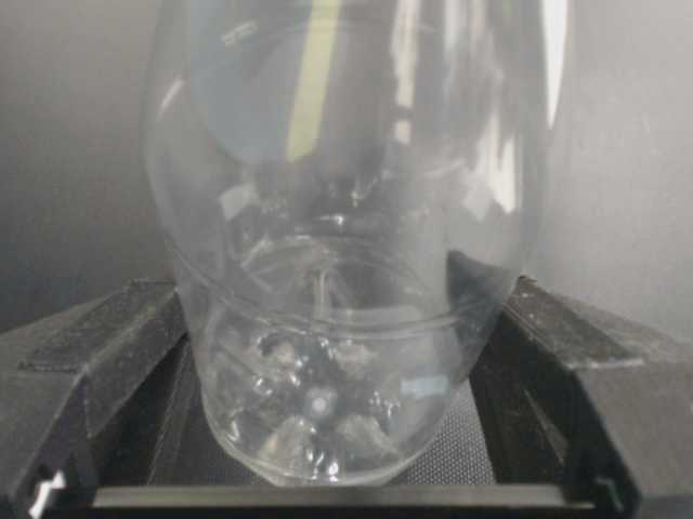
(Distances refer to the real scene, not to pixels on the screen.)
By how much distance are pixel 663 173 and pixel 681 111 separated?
26 millimetres

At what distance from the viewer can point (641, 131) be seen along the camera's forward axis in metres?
0.209

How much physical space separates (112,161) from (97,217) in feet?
0.056

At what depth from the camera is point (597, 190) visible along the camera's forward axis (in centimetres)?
19.9

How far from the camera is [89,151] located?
0.584 feet

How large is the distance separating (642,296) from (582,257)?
19mm

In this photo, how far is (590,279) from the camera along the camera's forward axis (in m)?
0.185

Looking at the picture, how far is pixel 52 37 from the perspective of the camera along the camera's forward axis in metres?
0.188

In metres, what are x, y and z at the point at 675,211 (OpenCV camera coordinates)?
(0.098, -0.013, 0.197)

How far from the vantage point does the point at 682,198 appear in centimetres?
19.9

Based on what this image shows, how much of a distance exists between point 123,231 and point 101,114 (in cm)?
3.5

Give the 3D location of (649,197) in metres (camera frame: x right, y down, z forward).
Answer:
(0.091, -0.017, 0.199)

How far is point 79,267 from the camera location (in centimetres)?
16.4

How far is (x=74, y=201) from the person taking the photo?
172 mm

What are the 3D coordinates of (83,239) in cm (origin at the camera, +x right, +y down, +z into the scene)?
(-6.1, -0.4, 16.7)

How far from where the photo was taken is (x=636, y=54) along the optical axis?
21.9 centimetres
